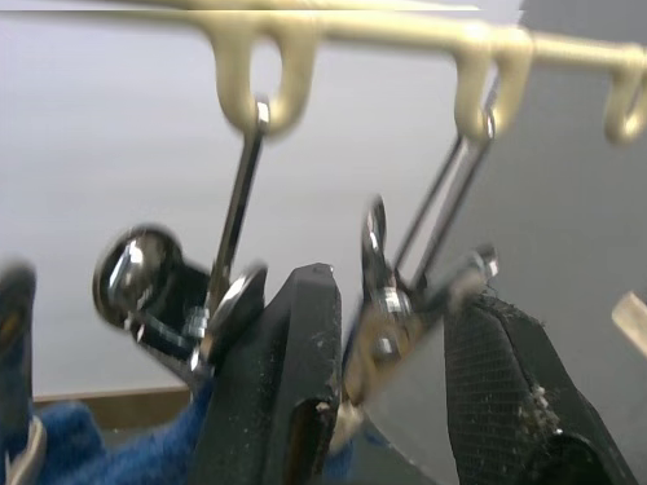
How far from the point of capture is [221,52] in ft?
0.265

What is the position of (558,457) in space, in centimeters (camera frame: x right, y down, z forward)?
(3.0, 2.8, 6.2)

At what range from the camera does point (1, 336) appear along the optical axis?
90 millimetres

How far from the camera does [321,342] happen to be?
0.242 feet

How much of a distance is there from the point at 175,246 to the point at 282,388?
2.04 inches

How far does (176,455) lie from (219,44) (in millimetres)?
72

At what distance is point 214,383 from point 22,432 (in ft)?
0.158

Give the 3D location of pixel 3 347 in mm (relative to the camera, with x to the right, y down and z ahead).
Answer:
(-56, 18, 90)

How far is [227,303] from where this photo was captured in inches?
3.18

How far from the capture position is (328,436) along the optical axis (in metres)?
0.065

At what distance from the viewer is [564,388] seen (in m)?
0.069

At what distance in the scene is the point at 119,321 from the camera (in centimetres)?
9.5

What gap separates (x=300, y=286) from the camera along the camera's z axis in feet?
0.294

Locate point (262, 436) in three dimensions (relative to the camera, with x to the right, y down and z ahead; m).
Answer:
(-0.008, 0.024, 0.063)

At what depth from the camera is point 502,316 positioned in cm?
8.3

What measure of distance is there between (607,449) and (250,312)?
55 millimetres
